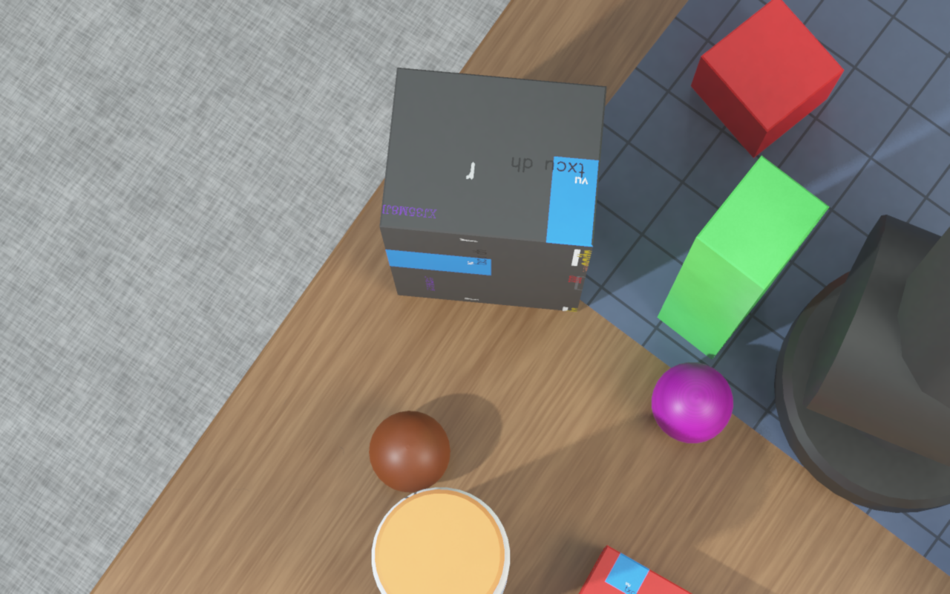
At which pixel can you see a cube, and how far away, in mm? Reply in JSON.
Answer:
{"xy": [765, 76], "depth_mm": 907}

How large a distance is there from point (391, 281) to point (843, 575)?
10.58 inches

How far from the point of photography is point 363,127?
70.81 inches

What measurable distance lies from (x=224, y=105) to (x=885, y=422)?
112.5 centimetres

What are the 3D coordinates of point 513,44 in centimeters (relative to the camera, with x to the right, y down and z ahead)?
(2.0, -13.2, 96.4)

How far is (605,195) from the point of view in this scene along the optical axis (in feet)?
3.108

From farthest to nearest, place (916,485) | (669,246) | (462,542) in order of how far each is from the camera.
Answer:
1. (669,246)
2. (916,485)
3. (462,542)

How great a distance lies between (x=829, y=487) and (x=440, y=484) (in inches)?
7.56

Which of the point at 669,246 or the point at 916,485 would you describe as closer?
the point at 916,485

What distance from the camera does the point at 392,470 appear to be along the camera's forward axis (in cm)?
88.7

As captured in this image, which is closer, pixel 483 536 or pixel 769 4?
pixel 483 536

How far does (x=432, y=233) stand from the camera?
2.592 ft

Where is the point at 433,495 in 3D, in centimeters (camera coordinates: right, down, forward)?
(-1.8, 8.6, 79.8)

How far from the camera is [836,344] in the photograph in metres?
0.794

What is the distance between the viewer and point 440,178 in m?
0.791

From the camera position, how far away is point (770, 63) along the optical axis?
90.8 cm

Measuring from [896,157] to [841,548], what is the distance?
202 mm

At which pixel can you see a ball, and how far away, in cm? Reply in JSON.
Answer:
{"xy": [692, 402], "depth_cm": 88.7}

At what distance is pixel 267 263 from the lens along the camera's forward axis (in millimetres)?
1774
